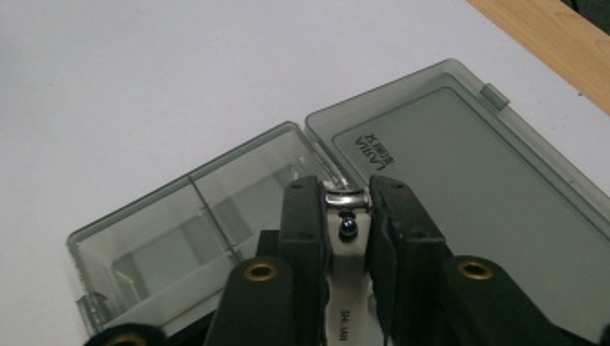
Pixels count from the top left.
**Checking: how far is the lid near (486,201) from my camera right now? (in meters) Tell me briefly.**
About 0.237 m.

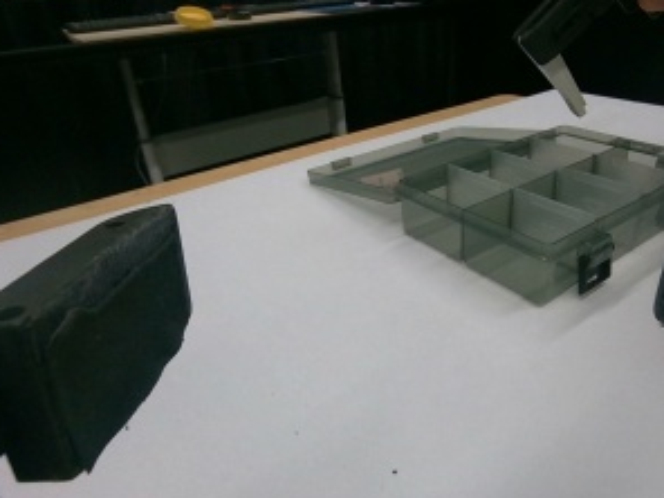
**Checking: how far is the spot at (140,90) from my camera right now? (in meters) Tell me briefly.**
About 1.735 m.

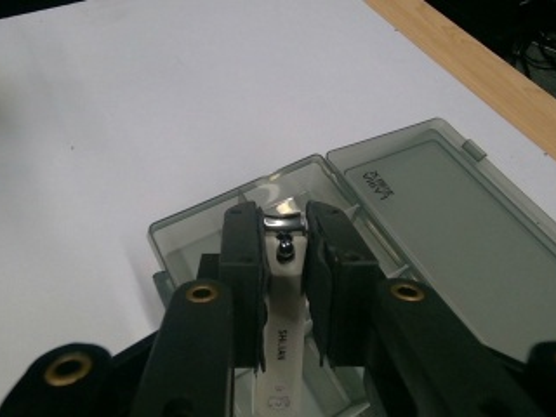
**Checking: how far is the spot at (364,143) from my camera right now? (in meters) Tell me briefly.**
About 0.303 m.

